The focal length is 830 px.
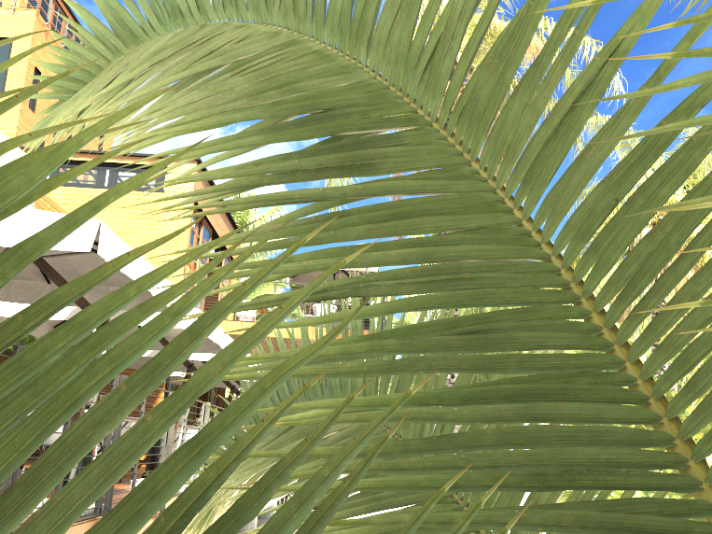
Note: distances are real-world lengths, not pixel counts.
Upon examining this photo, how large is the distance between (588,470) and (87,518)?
217 inches

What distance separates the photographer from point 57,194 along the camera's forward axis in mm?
19574

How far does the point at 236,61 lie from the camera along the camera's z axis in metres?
1.19

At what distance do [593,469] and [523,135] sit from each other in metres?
0.35

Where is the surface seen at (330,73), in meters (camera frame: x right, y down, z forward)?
(-0.03, -0.25, 1.05)

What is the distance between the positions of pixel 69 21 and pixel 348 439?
1161mm

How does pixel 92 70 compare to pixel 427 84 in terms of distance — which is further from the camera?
pixel 92 70

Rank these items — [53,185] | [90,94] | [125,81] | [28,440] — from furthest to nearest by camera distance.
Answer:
[90,94]
[125,81]
[53,185]
[28,440]

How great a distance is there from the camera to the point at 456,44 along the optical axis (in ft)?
2.99

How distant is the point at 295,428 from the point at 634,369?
1.10 meters

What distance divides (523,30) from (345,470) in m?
0.49

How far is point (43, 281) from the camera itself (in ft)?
24.7

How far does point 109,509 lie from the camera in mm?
5822

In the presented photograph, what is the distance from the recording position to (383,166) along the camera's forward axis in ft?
2.80

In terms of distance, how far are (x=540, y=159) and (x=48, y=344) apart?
1.69 feet

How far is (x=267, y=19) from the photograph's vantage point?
1.28 metres

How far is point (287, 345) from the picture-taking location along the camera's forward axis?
20.5 metres

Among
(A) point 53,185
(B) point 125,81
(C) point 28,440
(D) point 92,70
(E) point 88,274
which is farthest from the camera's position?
(D) point 92,70

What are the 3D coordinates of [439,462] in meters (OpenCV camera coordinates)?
(0.06, 0.14, 0.59)

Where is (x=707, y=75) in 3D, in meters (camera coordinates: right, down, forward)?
(0.21, -0.11, 0.49)

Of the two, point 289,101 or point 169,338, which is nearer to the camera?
point 289,101

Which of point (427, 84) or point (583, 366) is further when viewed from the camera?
point (427, 84)

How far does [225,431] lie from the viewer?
424mm
